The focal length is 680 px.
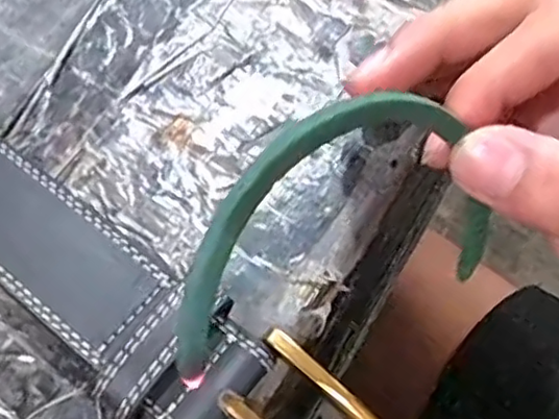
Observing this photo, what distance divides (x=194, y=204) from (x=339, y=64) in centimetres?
7.3

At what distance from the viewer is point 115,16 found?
0.817 ft

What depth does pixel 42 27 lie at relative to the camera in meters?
0.248

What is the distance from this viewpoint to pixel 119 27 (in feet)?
0.810

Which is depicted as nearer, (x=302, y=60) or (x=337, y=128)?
(x=337, y=128)

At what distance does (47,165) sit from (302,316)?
0.096 m

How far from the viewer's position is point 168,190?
0.214m

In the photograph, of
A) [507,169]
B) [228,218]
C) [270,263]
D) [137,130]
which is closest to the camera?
[228,218]

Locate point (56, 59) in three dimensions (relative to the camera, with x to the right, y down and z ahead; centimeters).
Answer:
(-8.0, -5.3, 24.0)

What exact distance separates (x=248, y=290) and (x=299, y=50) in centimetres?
9.2

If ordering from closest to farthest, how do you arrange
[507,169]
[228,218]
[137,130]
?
[228,218], [507,169], [137,130]

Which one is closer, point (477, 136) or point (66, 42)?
point (477, 136)

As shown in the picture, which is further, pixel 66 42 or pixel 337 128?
pixel 66 42

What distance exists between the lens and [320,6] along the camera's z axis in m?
0.250

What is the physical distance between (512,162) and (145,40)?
0.451ft

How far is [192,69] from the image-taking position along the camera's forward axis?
23.5 centimetres

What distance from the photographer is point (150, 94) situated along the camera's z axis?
23.0cm

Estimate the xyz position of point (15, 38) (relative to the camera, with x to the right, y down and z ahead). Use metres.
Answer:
(-0.097, -0.063, 0.245)

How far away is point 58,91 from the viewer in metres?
0.234

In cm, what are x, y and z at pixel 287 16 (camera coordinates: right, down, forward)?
(0.3, -7.1, 24.7)

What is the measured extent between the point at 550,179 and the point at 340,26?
106mm

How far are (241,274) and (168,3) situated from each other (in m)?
0.113

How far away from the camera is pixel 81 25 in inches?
9.74
